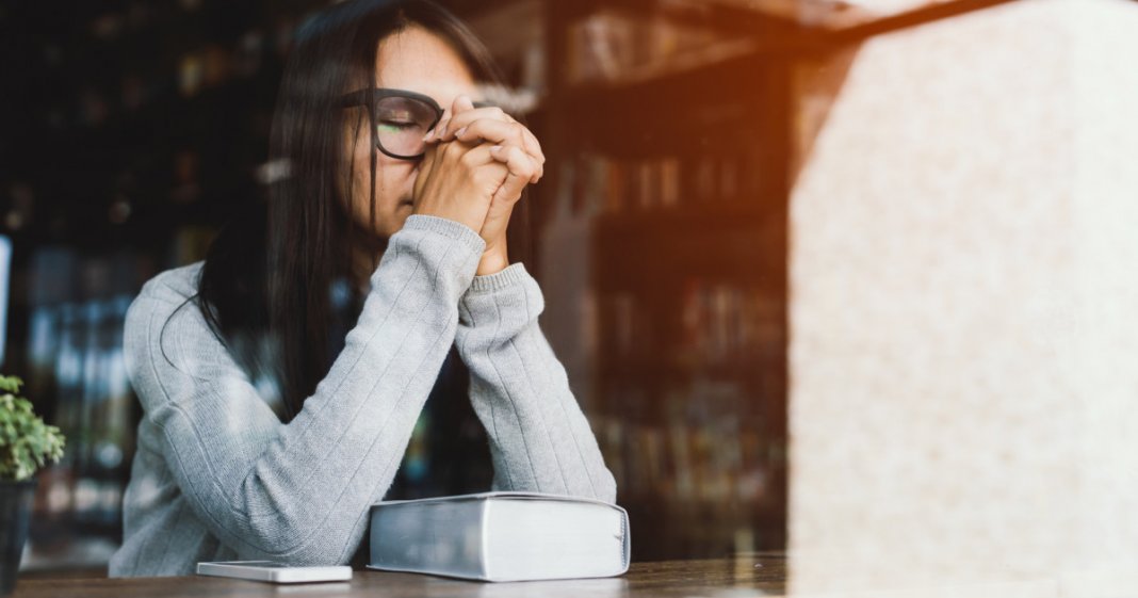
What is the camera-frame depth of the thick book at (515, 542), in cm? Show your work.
Edges: (368, 537), (631, 537)
True span parallel to the image plane ≈ 21.7 cm
Span in the image = 631 − 368 = 263 px
Focal length ≈ 1060 px
Depth = focal length × true span ÷ span in the image = 1060 × 21.7 ÷ 263 = 87.5 cm
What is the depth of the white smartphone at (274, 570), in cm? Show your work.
Edges: (196, 568), (353, 577)
True span parallel to the image plane ≈ 12.5 cm
Span in the image = √((353 − 196)² + (577 − 568)²) = 157 px
Depth = focal length × true span ÷ span in the image = 1060 × 12.5 ÷ 157 = 84.4 cm
